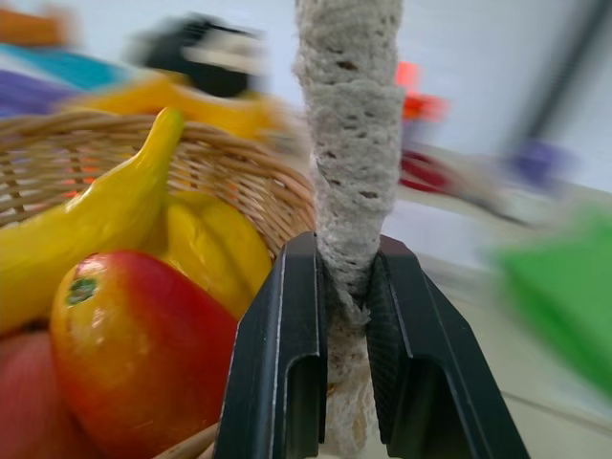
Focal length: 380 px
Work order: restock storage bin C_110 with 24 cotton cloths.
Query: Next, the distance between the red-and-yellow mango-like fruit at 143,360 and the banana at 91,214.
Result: 9 centimeters
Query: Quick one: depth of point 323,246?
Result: 8 centimeters
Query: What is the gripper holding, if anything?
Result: It is holding a bunched-up strip of off-white fabric with small holes in it.
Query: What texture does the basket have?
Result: Woven, like wicker
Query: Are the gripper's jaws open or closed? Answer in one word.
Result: Closed
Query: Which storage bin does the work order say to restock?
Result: Bin C_110
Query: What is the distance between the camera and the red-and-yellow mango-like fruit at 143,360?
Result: 11 centimeters
